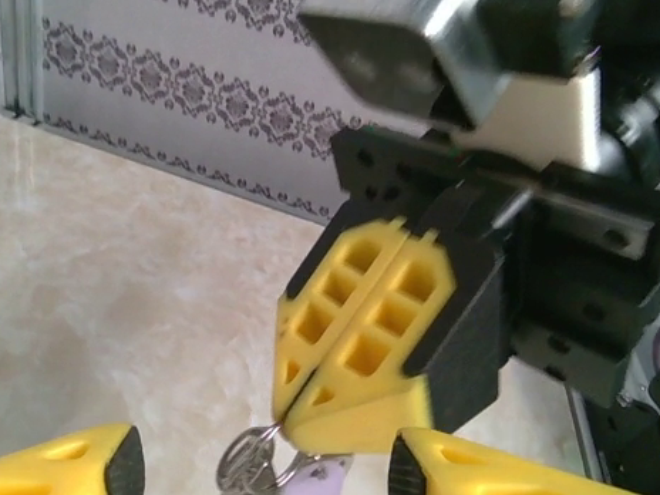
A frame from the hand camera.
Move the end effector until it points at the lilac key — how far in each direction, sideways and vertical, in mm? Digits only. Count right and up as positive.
[13, -66]

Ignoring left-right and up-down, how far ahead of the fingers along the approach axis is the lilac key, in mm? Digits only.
48

